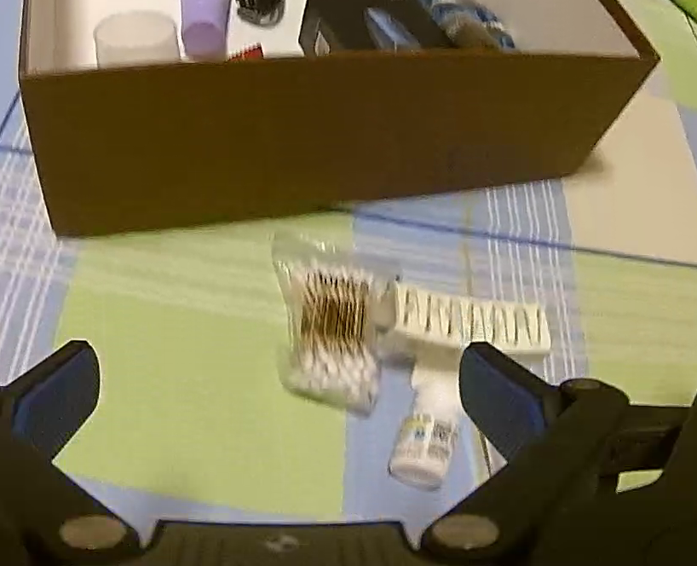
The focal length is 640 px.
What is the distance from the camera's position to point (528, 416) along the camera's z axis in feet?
0.364

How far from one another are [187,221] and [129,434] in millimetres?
120

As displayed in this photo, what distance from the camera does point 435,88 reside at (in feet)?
0.958

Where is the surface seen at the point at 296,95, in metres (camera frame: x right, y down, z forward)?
(-0.022, -0.082, 0.269)

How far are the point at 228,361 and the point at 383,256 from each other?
11.0 centimetres

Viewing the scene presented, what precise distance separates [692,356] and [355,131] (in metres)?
0.273

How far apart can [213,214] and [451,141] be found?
13.6cm

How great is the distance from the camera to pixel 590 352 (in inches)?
14.37

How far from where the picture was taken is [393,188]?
0.366 meters

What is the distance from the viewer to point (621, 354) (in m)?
0.370

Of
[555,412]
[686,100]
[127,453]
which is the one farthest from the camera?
[686,100]

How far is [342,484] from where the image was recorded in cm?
29.3

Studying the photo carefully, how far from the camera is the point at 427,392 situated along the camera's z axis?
0.305 m

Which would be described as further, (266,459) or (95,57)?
(95,57)

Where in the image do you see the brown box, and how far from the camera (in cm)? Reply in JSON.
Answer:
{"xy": [322, 153], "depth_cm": 31.5}

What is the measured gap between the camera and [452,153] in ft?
1.152

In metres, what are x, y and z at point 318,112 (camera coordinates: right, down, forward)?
(-0.013, -0.077, 0.283)

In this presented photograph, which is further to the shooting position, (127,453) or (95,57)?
(95,57)

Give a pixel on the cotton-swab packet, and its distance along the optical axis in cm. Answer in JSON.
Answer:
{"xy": [334, 331], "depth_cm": 30.4}
